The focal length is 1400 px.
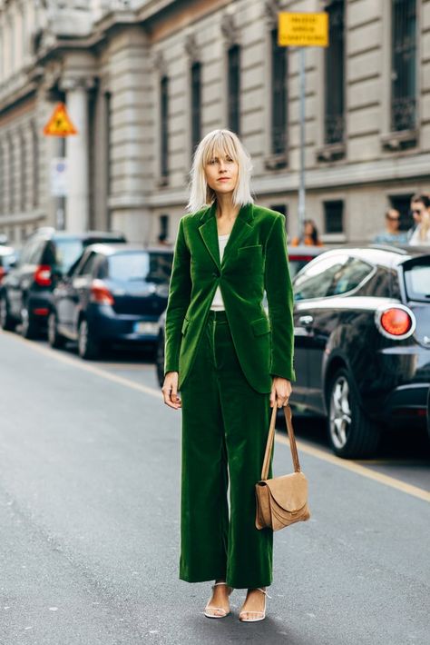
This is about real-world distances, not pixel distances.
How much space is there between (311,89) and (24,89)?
3196 cm

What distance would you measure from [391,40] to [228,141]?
60.5 feet

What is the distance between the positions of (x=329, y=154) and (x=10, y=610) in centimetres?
2067

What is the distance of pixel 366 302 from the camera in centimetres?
938

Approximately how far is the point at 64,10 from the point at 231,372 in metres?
40.9

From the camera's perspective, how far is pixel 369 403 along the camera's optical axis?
918 cm

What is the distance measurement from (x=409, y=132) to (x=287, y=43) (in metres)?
5.16

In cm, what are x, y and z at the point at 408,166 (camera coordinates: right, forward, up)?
(304, 2203, 244)

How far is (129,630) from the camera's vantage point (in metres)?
5.14

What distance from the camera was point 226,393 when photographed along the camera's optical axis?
17.0 ft

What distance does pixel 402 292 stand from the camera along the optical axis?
29.9ft

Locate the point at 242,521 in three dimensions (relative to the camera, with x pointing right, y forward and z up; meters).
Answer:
(0.10, 5.17, -0.73)

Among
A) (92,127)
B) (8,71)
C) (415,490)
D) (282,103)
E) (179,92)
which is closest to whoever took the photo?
(415,490)

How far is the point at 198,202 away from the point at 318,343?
4802 millimetres

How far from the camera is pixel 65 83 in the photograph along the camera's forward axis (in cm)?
4388

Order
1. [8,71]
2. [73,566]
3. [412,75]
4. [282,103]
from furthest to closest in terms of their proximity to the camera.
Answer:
[8,71], [282,103], [412,75], [73,566]

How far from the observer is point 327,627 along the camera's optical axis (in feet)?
17.2

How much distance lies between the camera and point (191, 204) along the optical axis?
536 centimetres

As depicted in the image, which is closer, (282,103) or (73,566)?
(73,566)

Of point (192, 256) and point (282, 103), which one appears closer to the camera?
point (192, 256)

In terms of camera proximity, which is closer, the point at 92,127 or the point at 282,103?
the point at 282,103

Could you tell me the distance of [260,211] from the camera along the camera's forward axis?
5.26 metres

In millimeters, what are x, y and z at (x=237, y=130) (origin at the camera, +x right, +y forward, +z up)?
(497, 31375, 4287)
